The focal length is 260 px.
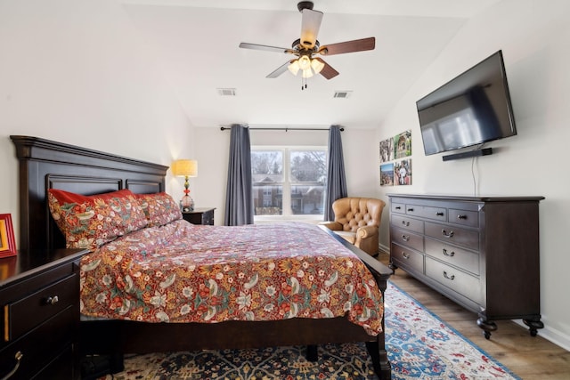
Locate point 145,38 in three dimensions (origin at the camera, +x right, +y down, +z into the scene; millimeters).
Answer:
(-1494, -1623, 2828)

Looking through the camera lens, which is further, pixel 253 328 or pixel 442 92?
pixel 442 92

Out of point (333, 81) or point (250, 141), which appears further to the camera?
point (250, 141)

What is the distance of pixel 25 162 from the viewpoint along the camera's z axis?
1.46 metres

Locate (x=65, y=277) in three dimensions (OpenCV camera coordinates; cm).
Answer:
(-97, 39, 117)

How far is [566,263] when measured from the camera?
6.15ft

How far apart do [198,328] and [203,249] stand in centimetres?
50

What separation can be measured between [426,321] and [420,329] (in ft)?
0.54

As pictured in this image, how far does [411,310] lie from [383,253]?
2147mm

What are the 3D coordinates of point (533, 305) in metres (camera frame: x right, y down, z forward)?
(1.89, 0.88, 2.02)

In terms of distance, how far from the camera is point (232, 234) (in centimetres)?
246

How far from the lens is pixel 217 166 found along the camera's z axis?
4906mm

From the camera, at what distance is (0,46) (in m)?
1.38

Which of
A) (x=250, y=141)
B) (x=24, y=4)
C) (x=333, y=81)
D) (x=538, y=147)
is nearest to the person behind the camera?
(x=24, y=4)

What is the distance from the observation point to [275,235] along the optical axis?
2346 millimetres

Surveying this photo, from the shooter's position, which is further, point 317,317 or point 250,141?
point 250,141

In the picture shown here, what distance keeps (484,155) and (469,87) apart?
0.64 m

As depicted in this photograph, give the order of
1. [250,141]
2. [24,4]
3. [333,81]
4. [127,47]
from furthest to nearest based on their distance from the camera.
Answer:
[250,141]
[333,81]
[127,47]
[24,4]

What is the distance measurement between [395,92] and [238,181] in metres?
2.95

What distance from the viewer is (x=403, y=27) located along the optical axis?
2812 mm

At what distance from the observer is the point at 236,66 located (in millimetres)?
3330

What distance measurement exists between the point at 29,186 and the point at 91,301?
72 centimetres

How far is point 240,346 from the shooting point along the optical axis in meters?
1.56
